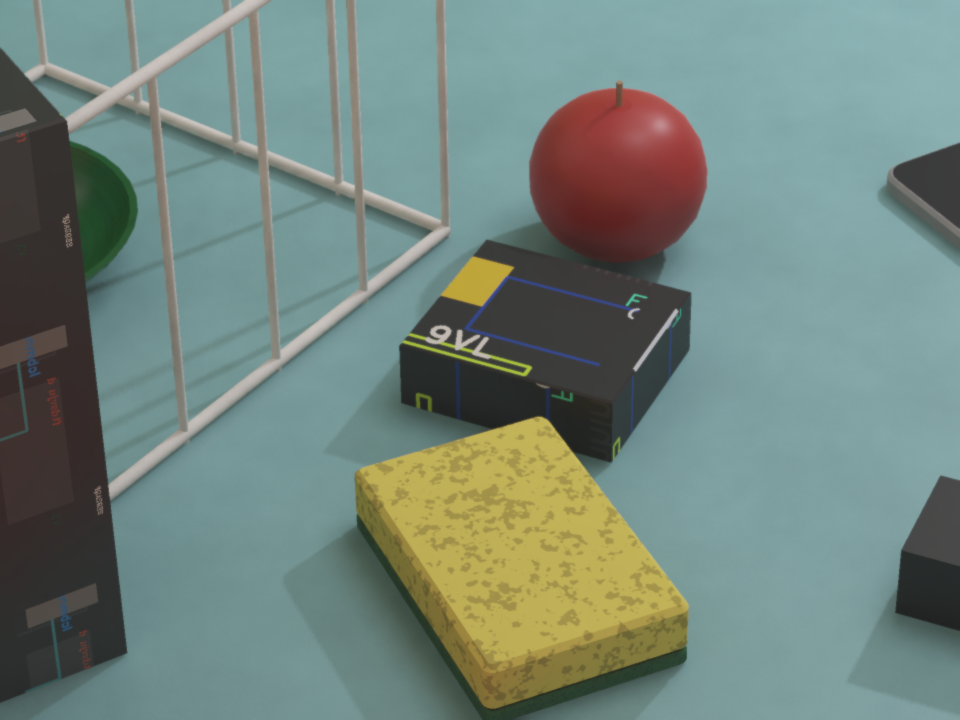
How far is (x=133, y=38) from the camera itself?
1230mm

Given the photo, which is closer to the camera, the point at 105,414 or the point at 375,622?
the point at 375,622

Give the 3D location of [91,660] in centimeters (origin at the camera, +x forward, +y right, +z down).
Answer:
(97.9, -12.7, 9.8)

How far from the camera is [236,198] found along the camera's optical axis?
1.201 meters

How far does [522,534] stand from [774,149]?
29.2cm

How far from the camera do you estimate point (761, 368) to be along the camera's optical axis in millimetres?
1107

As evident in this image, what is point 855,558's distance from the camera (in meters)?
1.021

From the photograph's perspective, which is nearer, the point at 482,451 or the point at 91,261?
the point at 482,451

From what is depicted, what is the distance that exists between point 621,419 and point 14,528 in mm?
235

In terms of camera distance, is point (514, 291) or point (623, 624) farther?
point (514, 291)

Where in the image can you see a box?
(546, 347)

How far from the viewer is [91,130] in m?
1.243

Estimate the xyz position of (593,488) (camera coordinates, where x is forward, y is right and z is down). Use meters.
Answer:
(1.012, 0.038, 0.043)

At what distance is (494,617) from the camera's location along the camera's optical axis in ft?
3.153

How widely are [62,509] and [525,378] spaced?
19.4 centimetres

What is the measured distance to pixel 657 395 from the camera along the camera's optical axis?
1.092 metres

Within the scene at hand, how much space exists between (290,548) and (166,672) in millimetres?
72

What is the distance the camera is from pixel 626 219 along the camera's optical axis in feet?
3.691
